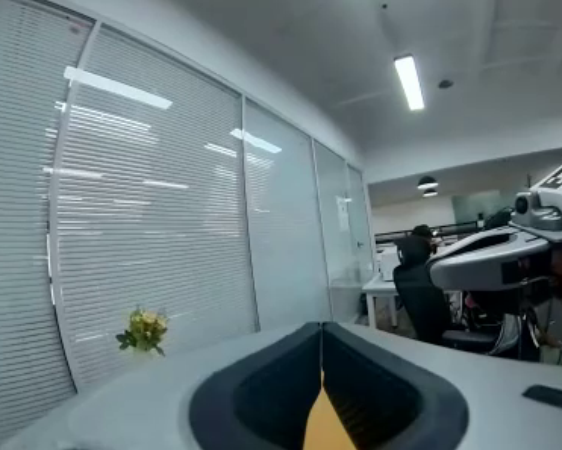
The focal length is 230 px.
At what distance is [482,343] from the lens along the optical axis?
0.633 meters

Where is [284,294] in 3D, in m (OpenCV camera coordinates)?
(0.016, 0.542, 1.745)

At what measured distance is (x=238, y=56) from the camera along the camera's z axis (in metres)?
1.594

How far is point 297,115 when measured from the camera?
2243 millimetres

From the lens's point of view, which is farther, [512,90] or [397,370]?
[512,90]

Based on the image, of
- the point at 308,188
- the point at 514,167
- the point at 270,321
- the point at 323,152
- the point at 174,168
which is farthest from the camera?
the point at 514,167

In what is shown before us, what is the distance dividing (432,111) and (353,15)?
89.61 inches

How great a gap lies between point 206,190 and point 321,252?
1.390 meters

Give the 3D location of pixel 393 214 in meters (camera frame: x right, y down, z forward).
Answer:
(3.134, -0.283, 5.904)

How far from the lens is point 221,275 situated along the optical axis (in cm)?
134.9

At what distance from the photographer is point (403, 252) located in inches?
44.12

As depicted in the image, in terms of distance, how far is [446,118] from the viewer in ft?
9.879

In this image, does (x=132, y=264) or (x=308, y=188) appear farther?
(x=308, y=188)

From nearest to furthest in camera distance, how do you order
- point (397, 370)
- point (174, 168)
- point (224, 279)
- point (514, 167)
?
point (397, 370)
point (174, 168)
point (224, 279)
point (514, 167)

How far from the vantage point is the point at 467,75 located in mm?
2378

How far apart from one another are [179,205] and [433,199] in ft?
20.956

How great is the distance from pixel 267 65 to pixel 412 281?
2.162 metres

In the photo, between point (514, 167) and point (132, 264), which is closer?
point (132, 264)

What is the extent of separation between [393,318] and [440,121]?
10.733ft

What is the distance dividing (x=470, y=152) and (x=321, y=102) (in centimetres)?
260.3

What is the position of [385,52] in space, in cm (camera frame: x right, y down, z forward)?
(126.7, -222.0, 226.6)

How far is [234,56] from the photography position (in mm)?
1560

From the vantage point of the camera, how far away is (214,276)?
1302 mm
